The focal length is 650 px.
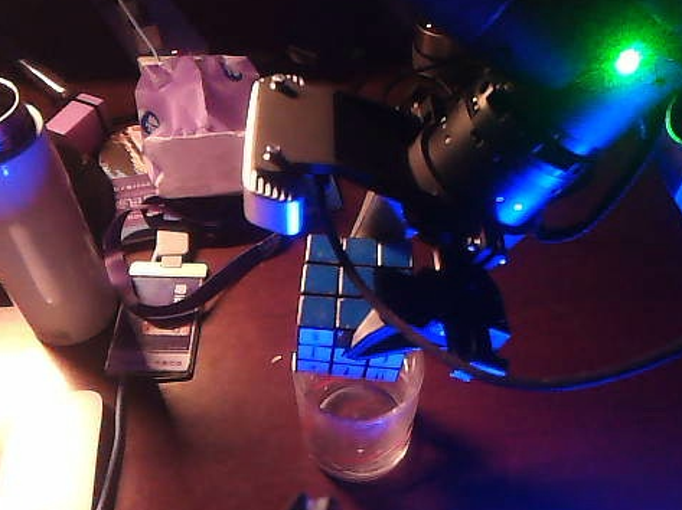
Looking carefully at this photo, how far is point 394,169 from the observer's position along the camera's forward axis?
27.3cm

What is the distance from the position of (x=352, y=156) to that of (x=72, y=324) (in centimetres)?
31.9

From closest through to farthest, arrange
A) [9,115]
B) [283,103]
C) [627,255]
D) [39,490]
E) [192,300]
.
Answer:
[283,103], [9,115], [39,490], [192,300], [627,255]

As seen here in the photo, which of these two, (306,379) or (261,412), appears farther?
(261,412)

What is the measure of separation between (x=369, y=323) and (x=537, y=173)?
0.108m

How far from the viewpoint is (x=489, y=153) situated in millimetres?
253

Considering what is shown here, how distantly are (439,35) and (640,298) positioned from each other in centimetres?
34.3

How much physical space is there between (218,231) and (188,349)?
11.4 cm

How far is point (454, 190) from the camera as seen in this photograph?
26.7cm

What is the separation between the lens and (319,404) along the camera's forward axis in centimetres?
37.8

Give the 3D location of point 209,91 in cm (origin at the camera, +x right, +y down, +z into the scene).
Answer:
(-11.2, -14.1, 56.8)

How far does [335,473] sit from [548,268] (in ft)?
0.834

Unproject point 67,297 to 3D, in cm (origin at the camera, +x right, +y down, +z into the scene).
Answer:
(-19.1, 3.0, 47.3)

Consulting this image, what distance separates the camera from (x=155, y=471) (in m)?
0.443

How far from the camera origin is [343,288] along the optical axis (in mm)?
334

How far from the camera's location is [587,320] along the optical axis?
20.36 inches

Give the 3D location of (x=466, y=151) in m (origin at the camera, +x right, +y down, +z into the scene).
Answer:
(0.050, -0.041, 0.258)

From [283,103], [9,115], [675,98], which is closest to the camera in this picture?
[675,98]

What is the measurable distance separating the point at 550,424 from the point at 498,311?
23.2 cm

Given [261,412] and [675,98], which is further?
[261,412]

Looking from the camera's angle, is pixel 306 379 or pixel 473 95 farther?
pixel 306 379

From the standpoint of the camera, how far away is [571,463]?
442mm

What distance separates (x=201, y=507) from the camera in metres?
0.428
